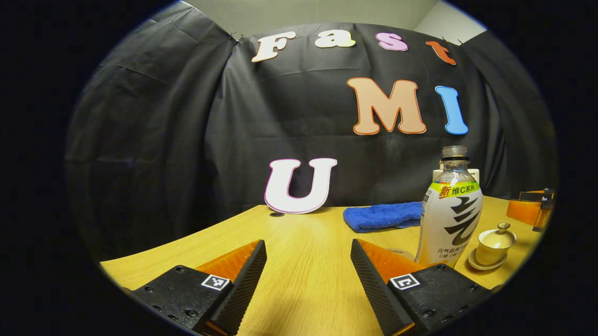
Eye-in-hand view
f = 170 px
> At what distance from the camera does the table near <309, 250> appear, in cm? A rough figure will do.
The camera is 30 cm from the table near <309, 250>.
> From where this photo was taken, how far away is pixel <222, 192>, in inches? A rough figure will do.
Maybe 28 in.
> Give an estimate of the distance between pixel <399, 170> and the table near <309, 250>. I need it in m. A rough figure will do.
approx 0.57 m
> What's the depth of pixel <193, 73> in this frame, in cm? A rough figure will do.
About 58 cm from the camera.
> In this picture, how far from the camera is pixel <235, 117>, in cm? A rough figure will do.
The depth is 73 cm.
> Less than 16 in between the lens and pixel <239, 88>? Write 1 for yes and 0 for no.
0
